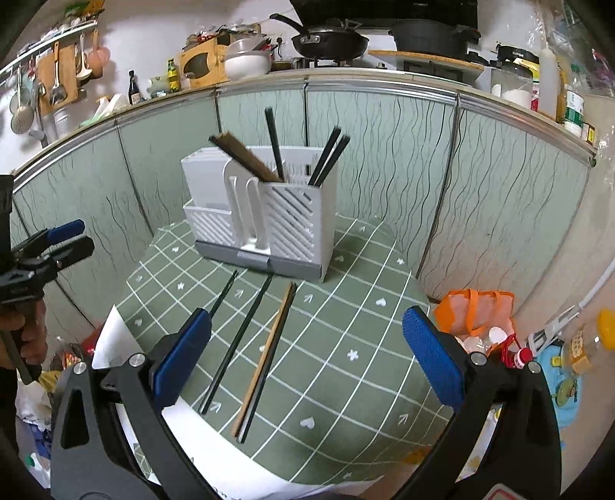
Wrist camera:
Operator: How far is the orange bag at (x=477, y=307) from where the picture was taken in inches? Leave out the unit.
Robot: 19.5
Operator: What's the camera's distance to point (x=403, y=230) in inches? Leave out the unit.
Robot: 27.9
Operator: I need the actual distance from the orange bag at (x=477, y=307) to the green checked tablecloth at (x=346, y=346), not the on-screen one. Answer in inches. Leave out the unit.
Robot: 18.2
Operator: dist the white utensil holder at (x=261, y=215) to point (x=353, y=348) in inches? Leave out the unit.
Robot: 8.5
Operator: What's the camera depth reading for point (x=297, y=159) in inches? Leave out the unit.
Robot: 13.0
